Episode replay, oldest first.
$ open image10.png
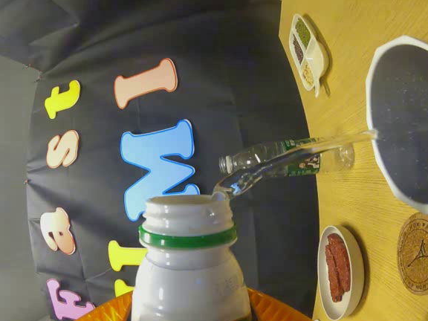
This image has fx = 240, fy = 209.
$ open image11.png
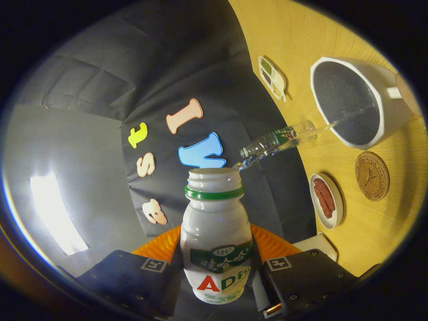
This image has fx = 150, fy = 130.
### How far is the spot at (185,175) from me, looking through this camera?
86.4 centimeters

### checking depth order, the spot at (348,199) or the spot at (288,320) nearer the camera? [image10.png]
The spot at (288,320)

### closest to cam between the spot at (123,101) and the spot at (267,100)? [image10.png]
The spot at (267,100)

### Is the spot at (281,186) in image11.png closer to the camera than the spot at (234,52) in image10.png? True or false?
True

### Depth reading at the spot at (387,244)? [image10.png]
21.4 centimeters

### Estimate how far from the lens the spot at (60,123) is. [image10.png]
97.2 centimeters

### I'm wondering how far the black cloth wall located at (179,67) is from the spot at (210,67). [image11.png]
21.5 centimeters

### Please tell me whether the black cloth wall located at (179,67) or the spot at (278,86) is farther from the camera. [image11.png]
The black cloth wall located at (179,67)

